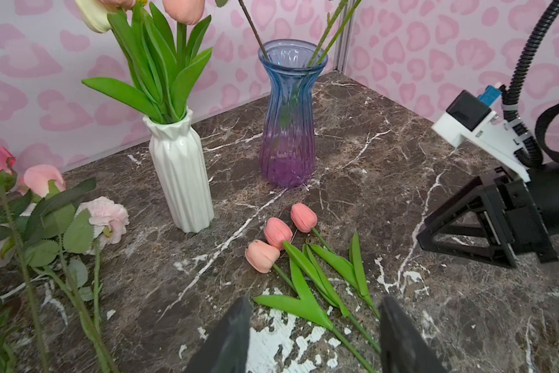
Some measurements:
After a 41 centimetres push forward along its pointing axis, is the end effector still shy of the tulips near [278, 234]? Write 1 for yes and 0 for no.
0
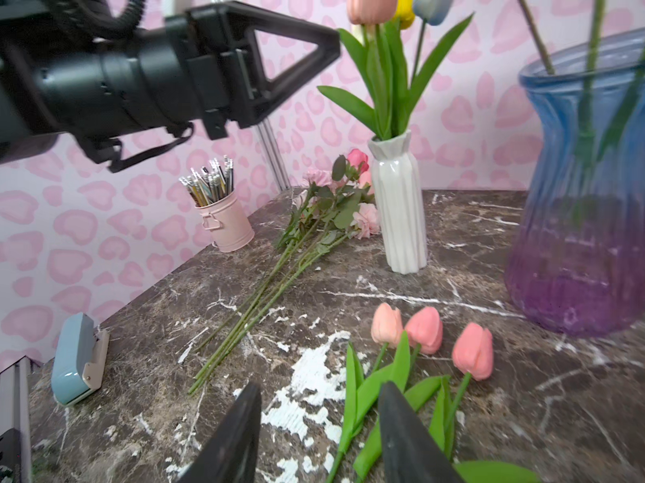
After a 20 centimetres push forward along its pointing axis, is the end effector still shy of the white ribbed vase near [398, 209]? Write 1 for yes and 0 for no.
1
